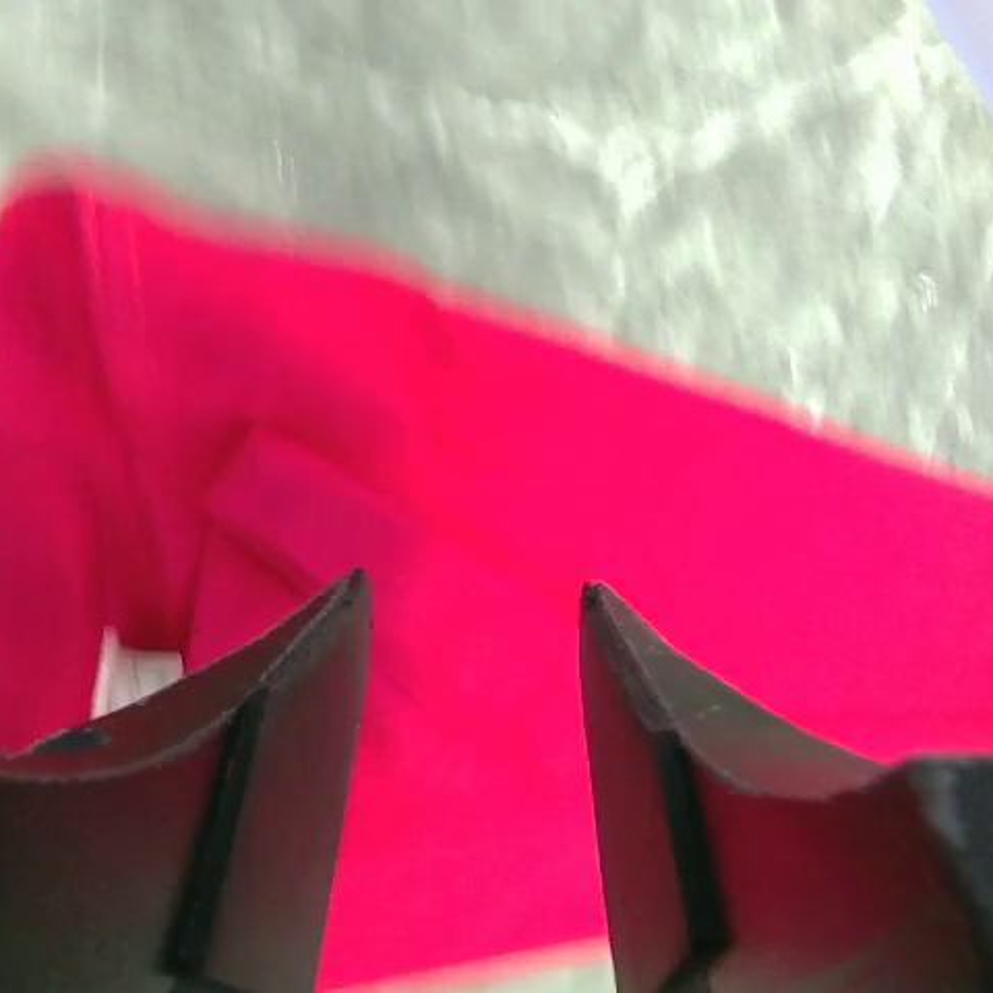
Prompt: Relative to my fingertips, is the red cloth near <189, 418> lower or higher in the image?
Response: Higher.

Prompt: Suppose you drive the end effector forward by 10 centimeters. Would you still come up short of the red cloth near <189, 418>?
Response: No.

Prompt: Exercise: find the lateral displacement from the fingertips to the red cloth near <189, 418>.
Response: 8.0 centimeters to the left.

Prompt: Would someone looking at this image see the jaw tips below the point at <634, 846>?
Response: No.

